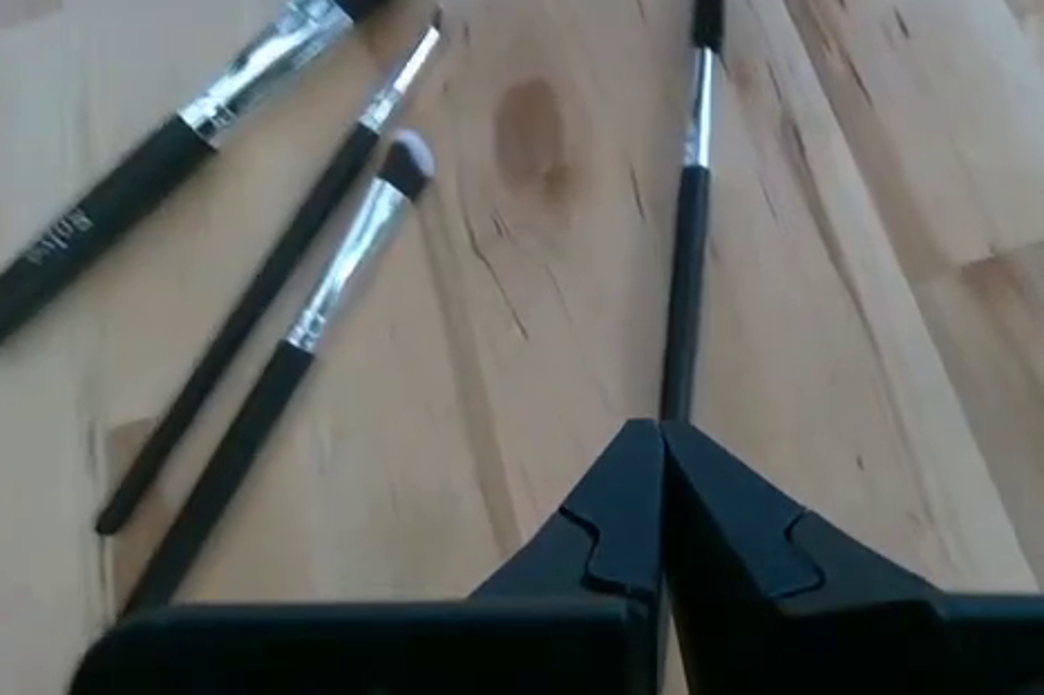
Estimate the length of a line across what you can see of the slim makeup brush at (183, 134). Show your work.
True size ≈ 1.3 cm
Opposite edges: (169, 119), (207, 159)
Apparent size = √((207 - 169)² + (159 - 119)²) = 55 px
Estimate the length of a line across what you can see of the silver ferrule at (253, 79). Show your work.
True size ≈ 4.5 cm
Opposite edges: (199, 134), (332, 1)
Apparent size = √((332 - 199)² + (134 - 1)²) = 188 px
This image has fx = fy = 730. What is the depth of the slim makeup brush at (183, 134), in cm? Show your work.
Distance = focal length · true size / apparent size = 730 · 1.3 / 55 = 17.3 cm
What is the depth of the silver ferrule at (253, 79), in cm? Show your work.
Distance = focal length · true size / apparent size = 730 · 4.5 / 188 = 17.5 cm
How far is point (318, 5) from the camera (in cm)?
17.6
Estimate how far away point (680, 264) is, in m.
0.15
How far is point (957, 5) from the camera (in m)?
0.16
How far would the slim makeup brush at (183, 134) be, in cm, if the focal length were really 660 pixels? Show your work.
Distance = focal length · true size / apparent size = 660 · 1.3 / 55 = 15.6 cm
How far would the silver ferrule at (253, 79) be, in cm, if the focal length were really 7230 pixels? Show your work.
Distance = focal length · true size / apparent size = 7230 · 4.5 / 188 = 173.1 cm
